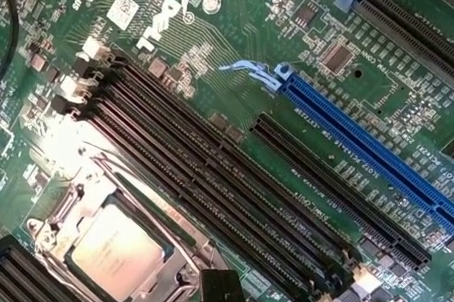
The real-world width of the cpu is close to four centimetres.
From the small white sticker at (123, 10) to the green motherboard at (167, 48) it is three centimetres.
